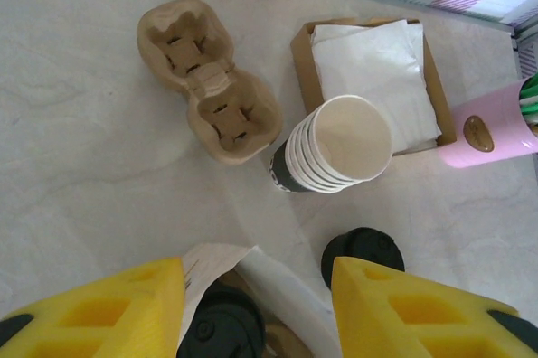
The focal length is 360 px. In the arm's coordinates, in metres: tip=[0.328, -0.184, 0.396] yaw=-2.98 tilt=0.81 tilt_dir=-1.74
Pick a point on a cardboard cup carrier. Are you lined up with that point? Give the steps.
Cardboard cup carrier: pixel (208, 78)
Spot straight below the gripper: (157, 256)
Offset right in the image ≈ 0.041 m
Offset up in the image ≈ 0.208 m
Image right, in the arm's axes = (cos(yaw), sin(yaw)) = (cos(-2.98), sin(-2.98)) = (-0.987, -0.161)
Image up, in the arm's axes = (-sin(yaw), cos(yaw)) = (0.161, -0.987)
Move = offset right · image right + offset up · image up = 0.041 · (-0.987, -0.161) + 0.208 · (0.161, -0.987) = (-0.007, -0.212) m
Target = tip + move = (0.328, -0.184) + (-0.007, -0.212) = (0.321, -0.396) m
Length of the move = √((-0.007)² + (-0.212)²) = 0.212 m
Lined up (within 0.02 m)? 0.212 ≥ 0.02, so no
